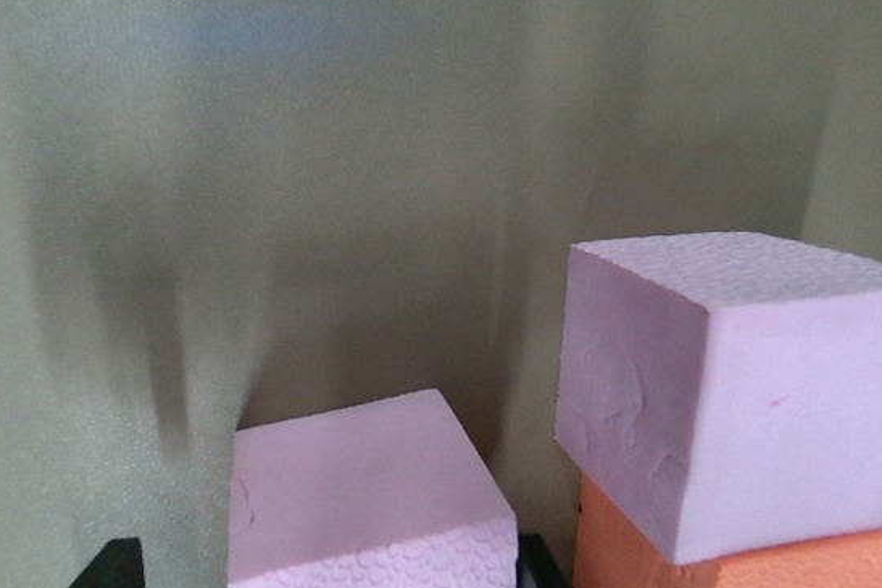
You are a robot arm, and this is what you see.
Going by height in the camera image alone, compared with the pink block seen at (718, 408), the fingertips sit lower.
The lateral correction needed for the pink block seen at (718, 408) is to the right.
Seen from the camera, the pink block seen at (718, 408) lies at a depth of 13.1 cm.
